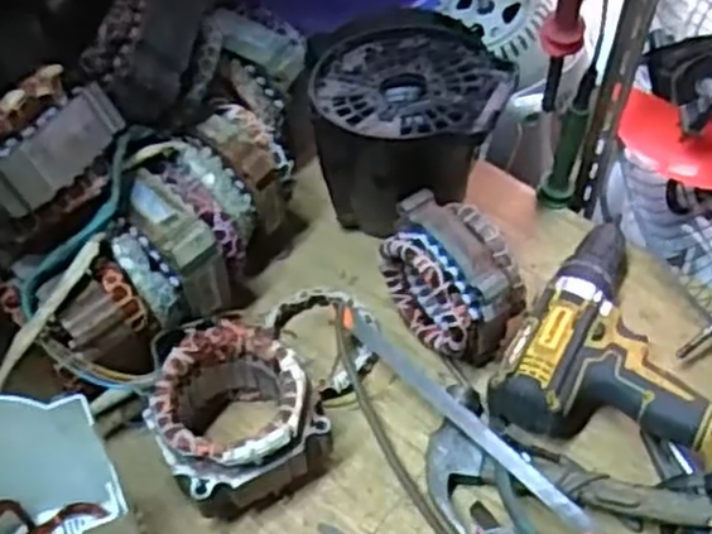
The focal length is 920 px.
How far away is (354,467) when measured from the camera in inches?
25.60

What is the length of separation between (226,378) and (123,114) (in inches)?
7.62

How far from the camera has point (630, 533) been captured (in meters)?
0.608

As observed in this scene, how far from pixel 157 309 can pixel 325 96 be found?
188mm

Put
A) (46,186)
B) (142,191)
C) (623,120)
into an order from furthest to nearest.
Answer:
(623,120)
(142,191)
(46,186)

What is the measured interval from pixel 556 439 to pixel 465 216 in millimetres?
175

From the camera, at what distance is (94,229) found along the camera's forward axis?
0.619m

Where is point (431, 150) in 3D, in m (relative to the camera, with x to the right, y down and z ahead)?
(0.058, -0.086, 0.694)

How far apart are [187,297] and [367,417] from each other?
15.4 centimetres

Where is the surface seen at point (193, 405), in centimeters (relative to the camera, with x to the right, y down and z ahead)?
(-11.1, 9.7, 63.9)

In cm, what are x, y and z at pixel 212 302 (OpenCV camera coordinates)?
(-10.3, 2.7, 68.3)

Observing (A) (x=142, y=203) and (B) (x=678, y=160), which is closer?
(A) (x=142, y=203)

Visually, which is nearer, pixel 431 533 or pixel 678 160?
pixel 431 533

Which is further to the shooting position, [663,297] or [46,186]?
[663,297]

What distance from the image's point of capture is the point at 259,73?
728 millimetres

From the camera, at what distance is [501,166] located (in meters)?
0.813

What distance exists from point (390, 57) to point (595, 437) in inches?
12.38

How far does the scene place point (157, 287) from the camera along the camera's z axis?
648mm

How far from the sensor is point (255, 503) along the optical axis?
0.630 metres

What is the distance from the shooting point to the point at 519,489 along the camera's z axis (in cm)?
60.3

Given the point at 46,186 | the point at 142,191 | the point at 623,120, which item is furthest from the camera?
the point at 623,120

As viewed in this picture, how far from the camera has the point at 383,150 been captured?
27.55 inches

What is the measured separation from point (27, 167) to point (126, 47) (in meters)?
0.113
